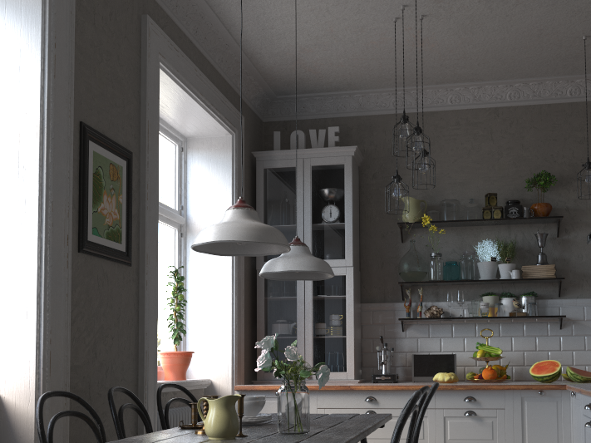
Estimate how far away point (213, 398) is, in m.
2.962
